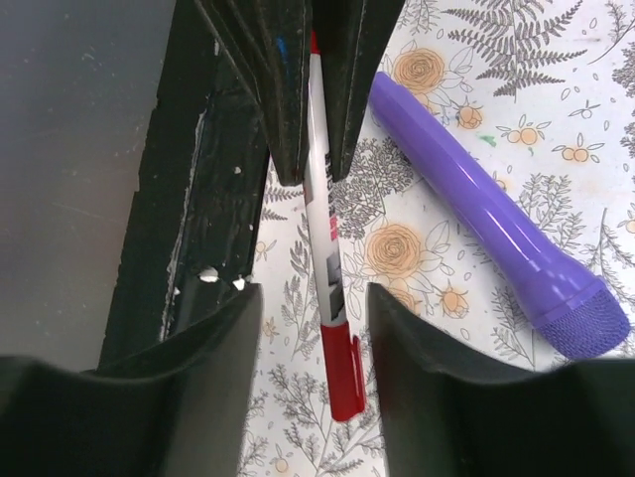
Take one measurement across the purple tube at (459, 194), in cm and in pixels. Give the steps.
Physical size ≈ 21.4 cm
Edges: (372, 107), (612, 347)
Apparent size = √((612 − 372)² + (347 − 107)²) = 339 px
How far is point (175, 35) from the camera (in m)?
0.372
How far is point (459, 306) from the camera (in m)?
0.269
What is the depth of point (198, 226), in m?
0.328
